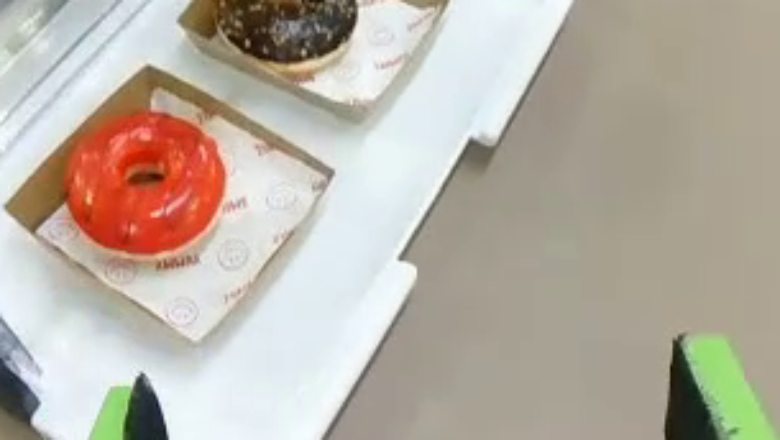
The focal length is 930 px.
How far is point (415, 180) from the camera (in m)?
0.55
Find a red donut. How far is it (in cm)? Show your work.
Location: (149, 185)
Endpoints: (62, 184), (226, 184)
Size in pixels = 226 - 62 = 164 px
Real size: about 9.2 cm
Distance from the camera = focal length * real size / size in pixels = 930 * 9.2 / 164 = 52.2 cm
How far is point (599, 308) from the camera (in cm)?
51.2
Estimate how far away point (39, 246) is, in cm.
51.2
